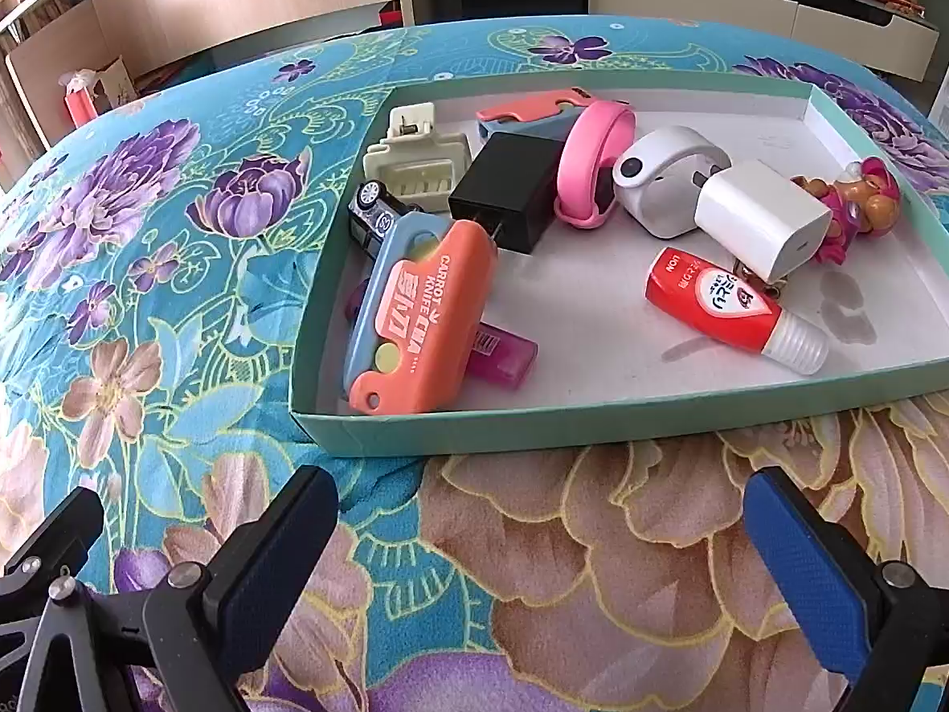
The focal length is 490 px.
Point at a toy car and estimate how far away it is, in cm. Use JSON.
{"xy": [375, 209], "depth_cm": 19.2}
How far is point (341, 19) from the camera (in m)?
1.299
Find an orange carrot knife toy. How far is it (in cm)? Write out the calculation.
Pixel: (423, 317)
Opposite edges: (389, 416), (448, 222)
Apparent size = √((448 − 389)² + (416 − 222)²) = 203 px
True size ≈ 6.5 cm
Depth = focal length × true size / apparent size = 490 × 6.5 / 203 = 15.7 cm
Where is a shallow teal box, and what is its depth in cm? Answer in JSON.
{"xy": [540, 423], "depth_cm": 14.4}
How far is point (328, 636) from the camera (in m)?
0.122
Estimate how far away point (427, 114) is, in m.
0.217
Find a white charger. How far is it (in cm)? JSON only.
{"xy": [769, 217], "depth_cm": 16.4}
